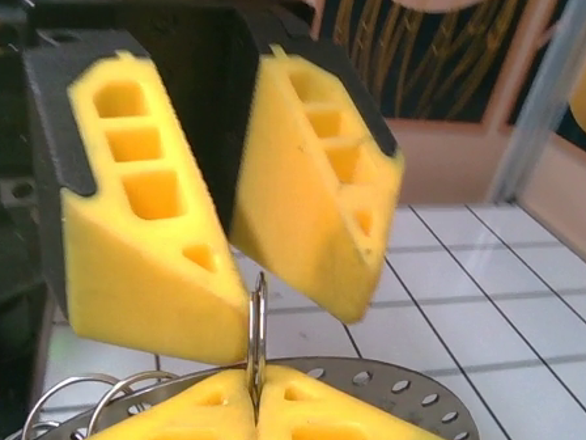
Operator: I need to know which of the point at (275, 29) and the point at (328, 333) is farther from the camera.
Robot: The point at (328, 333)
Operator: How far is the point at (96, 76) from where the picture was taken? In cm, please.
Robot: Around 10 cm
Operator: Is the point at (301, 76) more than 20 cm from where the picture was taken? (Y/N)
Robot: N
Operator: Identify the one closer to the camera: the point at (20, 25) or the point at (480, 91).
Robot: The point at (20, 25)
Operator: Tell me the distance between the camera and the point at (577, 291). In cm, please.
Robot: Around 70 cm
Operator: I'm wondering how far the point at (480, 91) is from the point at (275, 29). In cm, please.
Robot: Around 77 cm
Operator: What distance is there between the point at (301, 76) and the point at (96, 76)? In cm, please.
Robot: Around 5 cm
